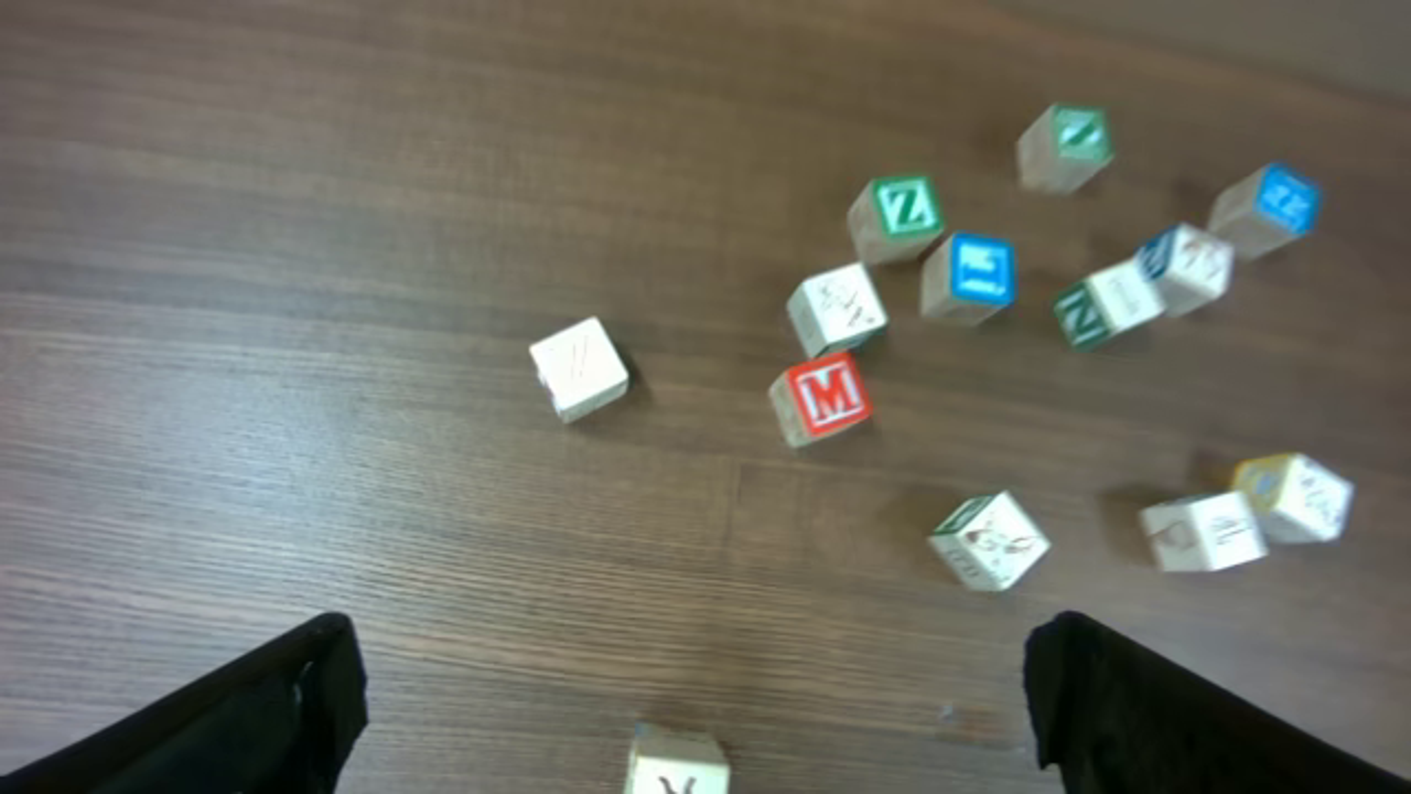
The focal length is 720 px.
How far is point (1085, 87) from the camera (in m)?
0.396
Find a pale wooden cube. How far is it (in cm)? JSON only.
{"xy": [986, 541], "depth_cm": 29.4}
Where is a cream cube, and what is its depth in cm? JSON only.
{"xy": [834, 305], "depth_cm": 31.0}
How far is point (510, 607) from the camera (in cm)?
29.0
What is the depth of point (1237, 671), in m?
0.326
